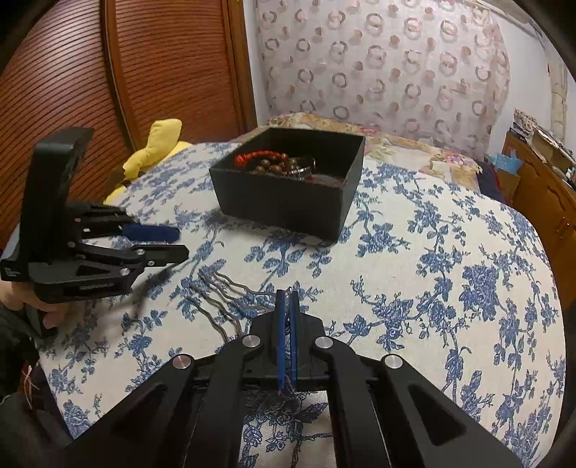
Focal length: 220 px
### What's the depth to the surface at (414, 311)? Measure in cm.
13.9 centimetres.

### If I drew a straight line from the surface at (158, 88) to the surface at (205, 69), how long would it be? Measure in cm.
30.6 centimetres.

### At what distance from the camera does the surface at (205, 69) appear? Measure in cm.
81.6 centimetres.

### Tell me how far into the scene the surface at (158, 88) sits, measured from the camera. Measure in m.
0.653 metres.

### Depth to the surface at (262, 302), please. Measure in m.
0.159 metres.

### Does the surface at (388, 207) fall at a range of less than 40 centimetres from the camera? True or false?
True.

